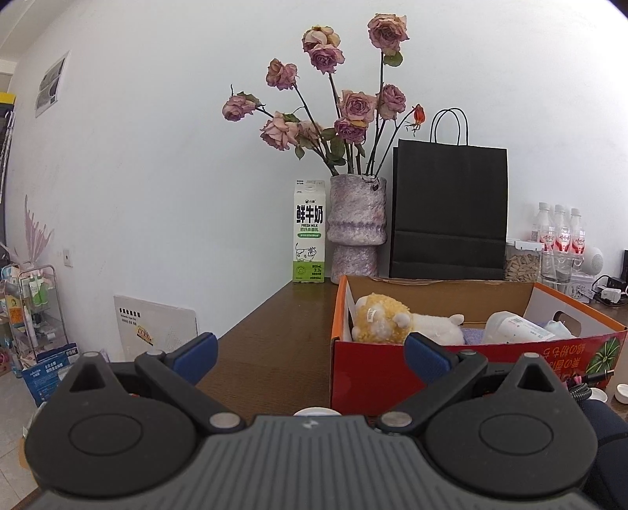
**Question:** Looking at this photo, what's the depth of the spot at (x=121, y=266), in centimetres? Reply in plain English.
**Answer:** In this image, the depth of the spot at (x=121, y=266) is roughly 94.9 centimetres.

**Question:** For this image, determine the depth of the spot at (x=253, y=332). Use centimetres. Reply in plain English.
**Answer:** Seen from the camera, the spot at (x=253, y=332) lies at a depth of 39.2 centimetres.

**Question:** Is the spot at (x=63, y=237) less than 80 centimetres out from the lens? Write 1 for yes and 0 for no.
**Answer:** 0

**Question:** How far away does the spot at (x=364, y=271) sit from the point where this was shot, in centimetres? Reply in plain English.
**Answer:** The spot at (x=364, y=271) has a depth from the camera of 63.5 centimetres.

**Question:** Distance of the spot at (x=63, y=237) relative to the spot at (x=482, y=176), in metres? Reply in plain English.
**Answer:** Going straight from the spot at (x=482, y=176) to the spot at (x=63, y=237) covers 1.641 metres.

